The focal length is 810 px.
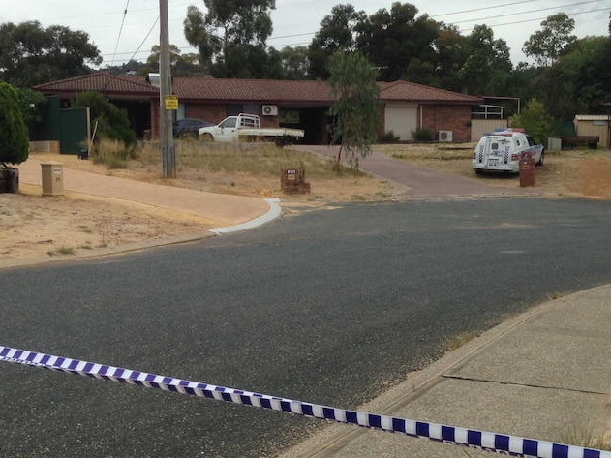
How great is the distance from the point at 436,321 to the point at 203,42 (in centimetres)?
6365

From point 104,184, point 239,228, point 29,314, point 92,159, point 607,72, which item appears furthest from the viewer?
point 607,72

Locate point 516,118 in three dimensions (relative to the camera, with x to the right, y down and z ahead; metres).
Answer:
(9.32, -4.88, 35.50)

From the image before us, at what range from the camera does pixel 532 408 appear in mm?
5482

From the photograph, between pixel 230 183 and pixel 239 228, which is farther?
pixel 230 183

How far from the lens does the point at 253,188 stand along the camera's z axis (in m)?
25.2

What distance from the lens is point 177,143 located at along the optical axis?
34.6 metres

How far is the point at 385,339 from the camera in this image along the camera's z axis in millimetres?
7339

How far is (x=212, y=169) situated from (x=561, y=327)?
21.5 metres

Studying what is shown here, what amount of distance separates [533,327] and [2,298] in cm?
549

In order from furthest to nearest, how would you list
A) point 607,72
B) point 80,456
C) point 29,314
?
point 607,72 > point 29,314 > point 80,456

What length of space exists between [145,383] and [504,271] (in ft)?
24.7

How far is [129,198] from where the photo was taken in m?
20.3

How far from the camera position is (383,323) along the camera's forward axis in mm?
7893

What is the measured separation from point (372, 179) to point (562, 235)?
15043 millimetres

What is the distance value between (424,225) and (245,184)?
992 centimetres

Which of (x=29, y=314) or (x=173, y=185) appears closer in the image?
(x=29, y=314)

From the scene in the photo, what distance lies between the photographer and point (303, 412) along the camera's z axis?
3.76 m

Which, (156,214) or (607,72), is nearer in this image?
(156,214)

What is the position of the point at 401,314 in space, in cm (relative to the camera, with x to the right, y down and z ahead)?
(99, 88, 832)

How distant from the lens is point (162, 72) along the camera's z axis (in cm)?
2449

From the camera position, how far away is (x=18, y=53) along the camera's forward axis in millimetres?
71105

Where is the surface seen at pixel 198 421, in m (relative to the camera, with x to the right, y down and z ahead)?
(-0.68, 1.24, 5.24)
